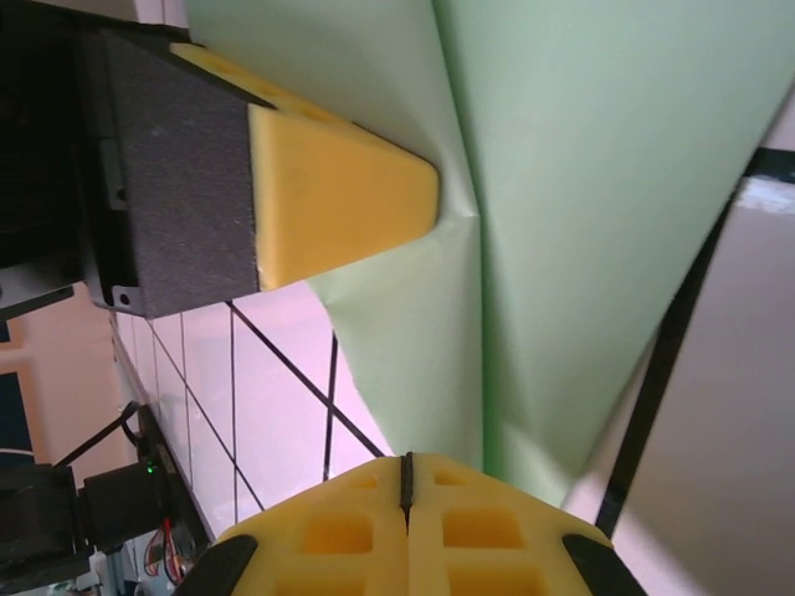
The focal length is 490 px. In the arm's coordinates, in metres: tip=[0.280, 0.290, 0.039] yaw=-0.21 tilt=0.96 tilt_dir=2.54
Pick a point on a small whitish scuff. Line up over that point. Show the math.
Small whitish scuff: pixel (768, 195)
Spot straight below the gripper: (502, 445)
Error right in the picture ≈ 0.046 m
Error up in the picture ≈ 0.051 m
Picture right, in the arm's axes = (cos(yaw), sin(yaw)) = (cos(-0.21), sin(-0.21)) = (0.978, -0.208)
Picture up, in the arm's axes = (-sin(yaw), cos(yaw)) = (0.208, 0.978)
Move = error right * picture right + error up * picture up = 0.046 * (0.978, -0.208) + 0.051 * (0.208, 0.978) = (0.056, 0.040) m
Target = tip + move = (0.280, 0.290) + (0.056, 0.040) = (0.336, 0.330) m
Length of the move = sqrt(0.056^2 + 0.040^2) = 0.069 m
Lined up before moving (within 0.02 m)? 0.069 >= 0.02, so no
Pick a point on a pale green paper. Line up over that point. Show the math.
Pale green paper: pixel (363, 58)
Spot straight below the gripper: (502, 445)
Error right in the picture ≈ -0.022 m
Error up in the picture ≈ 0.084 m
Picture right, in the arm's axes = (cos(yaw), sin(yaw)) = (cos(-0.21), sin(-0.21)) = (0.978, -0.208)
Picture up, in the arm's axes = (-sin(yaw), cos(yaw)) = (0.208, 0.978)
Move = error right * picture right + error up * picture up = -0.022 * (0.978, -0.208) + 0.084 * (0.208, 0.978) = (-0.004, 0.087) m
Target = tip + move = (0.280, 0.290) + (-0.004, 0.087) = (0.276, 0.377) m
Length of the move = sqrt((-0.004)^2 + 0.087^2) = 0.087 m
Lined up before moving (within 0.02 m)? 0.087 >= 0.02, so no
